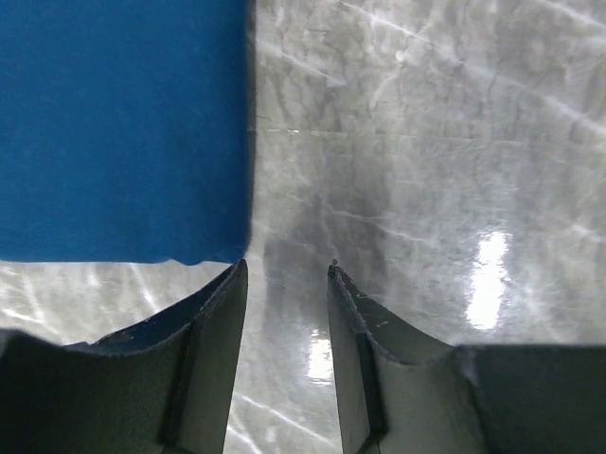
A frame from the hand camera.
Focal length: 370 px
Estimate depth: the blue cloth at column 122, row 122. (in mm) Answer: ~175 mm
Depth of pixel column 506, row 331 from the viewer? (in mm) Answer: ~150 mm
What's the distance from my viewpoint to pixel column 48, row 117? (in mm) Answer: ~184 mm
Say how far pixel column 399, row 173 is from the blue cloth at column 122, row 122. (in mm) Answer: ~130 mm
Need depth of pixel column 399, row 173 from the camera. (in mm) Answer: ~155 mm
